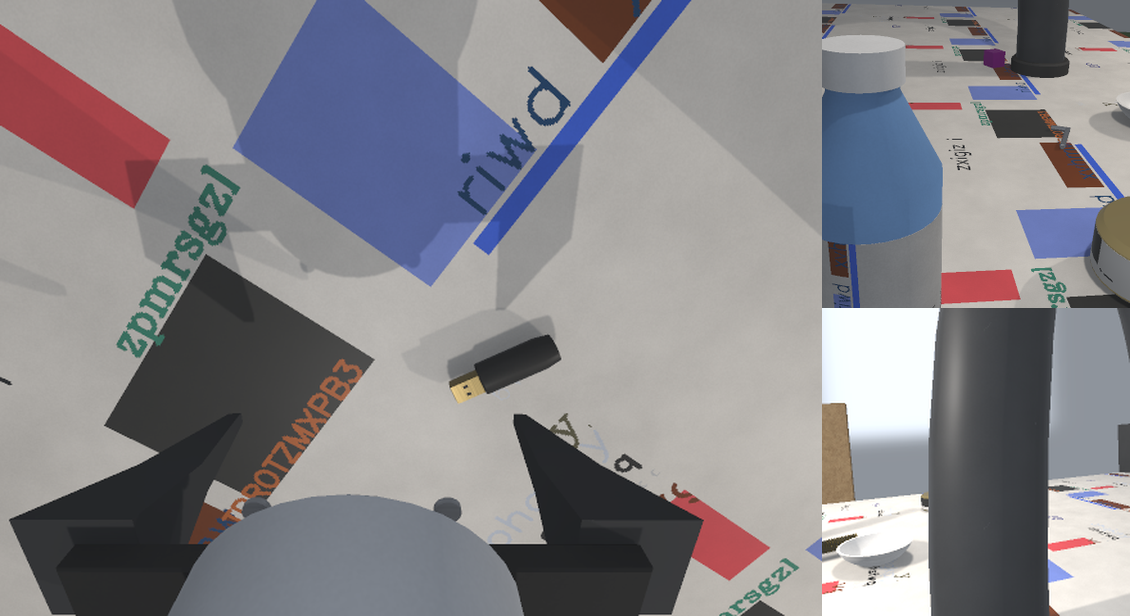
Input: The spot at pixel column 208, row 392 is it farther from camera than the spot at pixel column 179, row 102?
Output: Yes.
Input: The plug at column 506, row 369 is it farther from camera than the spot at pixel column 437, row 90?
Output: Yes.
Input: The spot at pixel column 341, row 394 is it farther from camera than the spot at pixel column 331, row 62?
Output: Yes.
